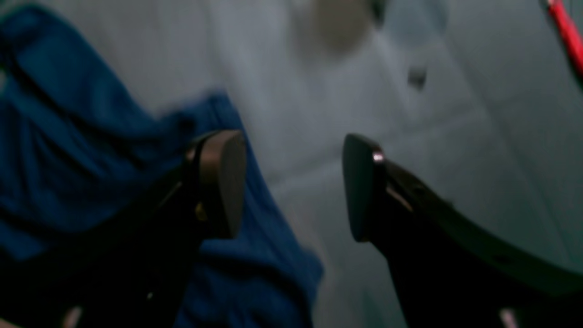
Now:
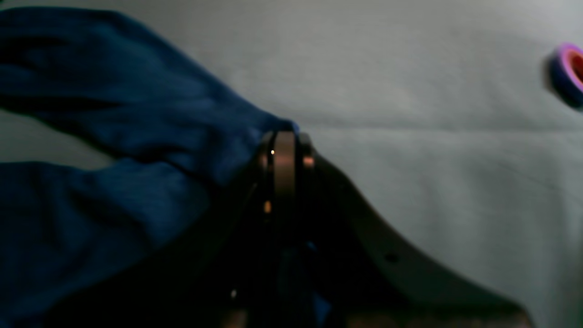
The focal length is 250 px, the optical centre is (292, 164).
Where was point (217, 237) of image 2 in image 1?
on the gripper
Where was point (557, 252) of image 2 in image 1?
[284, 26]
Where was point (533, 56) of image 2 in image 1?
out of view
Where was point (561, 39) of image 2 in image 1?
out of view
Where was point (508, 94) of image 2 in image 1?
out of view
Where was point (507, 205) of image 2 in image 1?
[255, 14]
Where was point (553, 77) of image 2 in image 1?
out of view
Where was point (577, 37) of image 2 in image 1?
out of view
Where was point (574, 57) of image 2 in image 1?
out of view
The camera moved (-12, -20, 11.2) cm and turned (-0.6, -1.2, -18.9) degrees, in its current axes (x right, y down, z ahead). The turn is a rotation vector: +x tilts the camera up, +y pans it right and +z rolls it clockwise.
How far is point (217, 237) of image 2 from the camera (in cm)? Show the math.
Match in image 1: it moves with the camera, so can't triangulate
Depth by eye ≈ 6.2 cm
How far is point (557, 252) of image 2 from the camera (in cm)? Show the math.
Match in image 1: (284, 26)
Lens distortion: too large to triangulate
Depth by eye ≈ 15.4 cm
